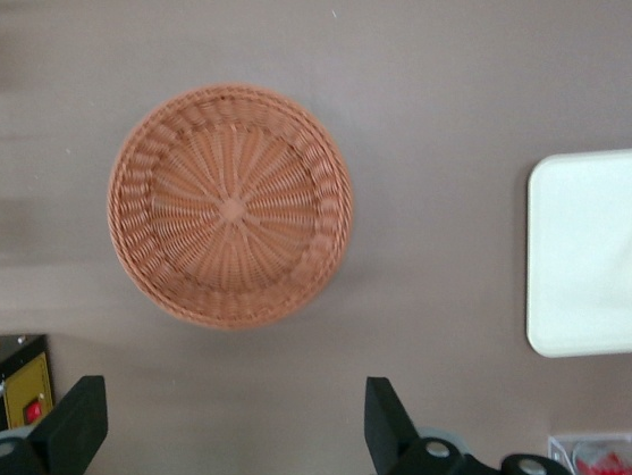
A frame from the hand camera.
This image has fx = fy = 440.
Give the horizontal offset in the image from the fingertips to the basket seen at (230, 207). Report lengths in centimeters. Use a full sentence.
The horizontal offset in the image from the tool tip to the basket seen at (230, 207) is 3.8 centimeters to the left.
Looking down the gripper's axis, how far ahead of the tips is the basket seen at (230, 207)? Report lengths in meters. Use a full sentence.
Along the gripper's pointing direction, the basket seen at (230, 207) lies ahead of the fingertips by 0.414 meters.
